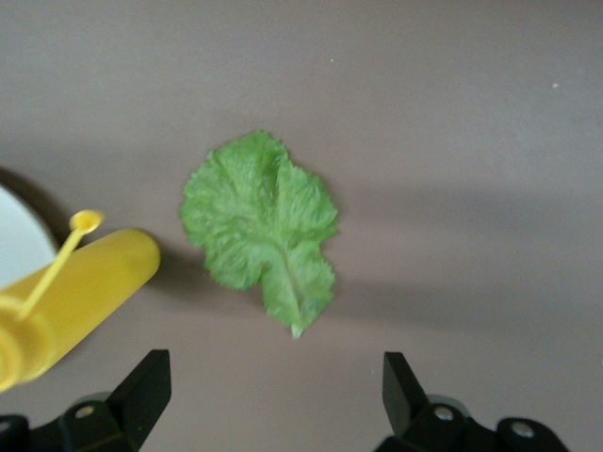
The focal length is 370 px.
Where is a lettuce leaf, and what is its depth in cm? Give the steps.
Position in the image: (260, 214)
Edges: (200, 167), (332, 291)
Apparent size = sqrt((332 - 200)^2 + (291 - 167)^2) = 181 px
Physical size: about 14.6 cm
Depth = focal length * physical size / apparent size = 370 * 14.6 / 181 = 29.8 cm
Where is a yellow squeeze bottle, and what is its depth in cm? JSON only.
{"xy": [53, 306], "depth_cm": 18.2}
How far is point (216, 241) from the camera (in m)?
0.289
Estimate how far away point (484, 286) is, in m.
0.311
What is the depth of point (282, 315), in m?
0.299
